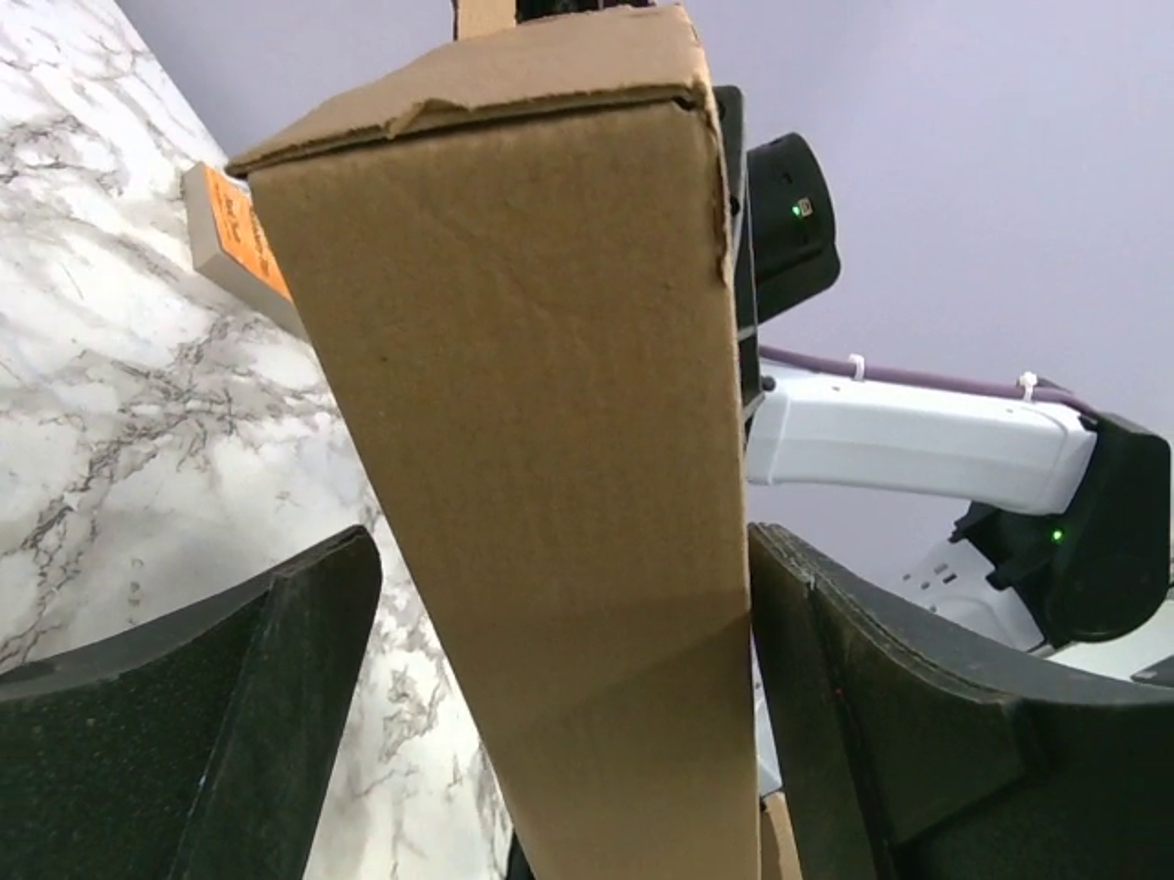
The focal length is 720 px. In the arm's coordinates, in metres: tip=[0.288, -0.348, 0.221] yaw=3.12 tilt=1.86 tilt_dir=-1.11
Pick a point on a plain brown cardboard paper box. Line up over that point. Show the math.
Plain brown cardboard paper box: at (496, 220)
Where the gripper would land: left of the picture
Error right in the picture: about -0.055 m (measured in the arm's xy plane; from this camera angle, the point appears right of the landing spot)
Error up in the picture: about -0.054 m
Picture right, in the arm's axes = (cos(yaw), sin(yaw)) = (cos(3.12), sin(3.12)) = (-1.000, 0.022)
Picture up, in the arm's axes = (-sin(yaw), cos(yaw)) = (-0.022, -1.000)
Move = error right * picture right + error up * picture up = -0.055 * (-1.000, 0.022) + (-0.054) * (-0.022, -1.000) = (0.056, 0.053) m
New position = tip + move = (0.288, -0.348) + (0.056, 0.053) = (0.344, -0.295) m
Length of the move = sqrt(0.056^2 + 0.053^2) = 0.077 m
Lined up already (within 0.02 m)? 0.077 >= 0.02, so no
